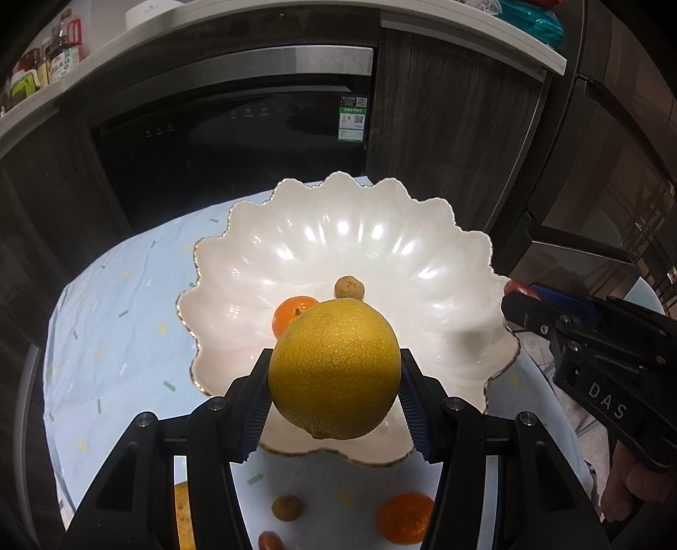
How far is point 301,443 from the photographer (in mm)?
131

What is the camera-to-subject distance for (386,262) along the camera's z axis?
0.923 ft

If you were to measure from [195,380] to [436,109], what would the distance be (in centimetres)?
48.0

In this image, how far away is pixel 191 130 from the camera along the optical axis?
0.36m

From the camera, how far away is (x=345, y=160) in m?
0.43

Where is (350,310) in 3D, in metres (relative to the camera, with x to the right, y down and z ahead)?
(0.006, 0.009, 0.101)

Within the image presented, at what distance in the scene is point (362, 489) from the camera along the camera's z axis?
0.511 ft

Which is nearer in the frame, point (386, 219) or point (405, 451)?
point (405, 451)

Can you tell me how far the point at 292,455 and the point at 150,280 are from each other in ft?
0.88

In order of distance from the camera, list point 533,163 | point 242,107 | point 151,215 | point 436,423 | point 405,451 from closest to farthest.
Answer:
point 436,423 → point 405,451 → point 242,107 → point 533,163 → point 151,215

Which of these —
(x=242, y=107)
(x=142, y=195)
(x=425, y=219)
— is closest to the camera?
(x=425, y=219)

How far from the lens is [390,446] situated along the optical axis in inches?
5.27

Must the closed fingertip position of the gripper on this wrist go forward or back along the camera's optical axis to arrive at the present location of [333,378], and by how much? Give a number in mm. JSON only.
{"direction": "back", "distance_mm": 46}

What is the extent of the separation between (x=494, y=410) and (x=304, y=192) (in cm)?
29.9

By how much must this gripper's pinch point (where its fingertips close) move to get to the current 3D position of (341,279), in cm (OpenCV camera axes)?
(0.6, -4.3, 10.9)

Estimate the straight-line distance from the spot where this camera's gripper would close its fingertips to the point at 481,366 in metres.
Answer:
0.12

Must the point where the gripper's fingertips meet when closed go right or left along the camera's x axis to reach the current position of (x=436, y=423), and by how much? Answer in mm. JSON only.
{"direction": "right", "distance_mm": 32}

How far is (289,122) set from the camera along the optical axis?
368 millimetres

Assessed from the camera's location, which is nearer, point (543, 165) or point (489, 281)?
point (489, 281)

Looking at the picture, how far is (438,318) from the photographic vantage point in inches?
9.43

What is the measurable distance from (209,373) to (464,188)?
0.53 m

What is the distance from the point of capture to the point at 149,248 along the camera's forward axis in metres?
0.29

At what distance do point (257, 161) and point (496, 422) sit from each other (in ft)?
1.63

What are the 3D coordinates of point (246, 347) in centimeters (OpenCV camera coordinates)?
(-7.4, 5.0, 20.6)

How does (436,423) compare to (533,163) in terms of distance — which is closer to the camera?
(436,423)

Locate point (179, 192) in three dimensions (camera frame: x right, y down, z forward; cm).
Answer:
(-33.7, -20.6, 46.4)

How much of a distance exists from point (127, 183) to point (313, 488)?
2.154ft
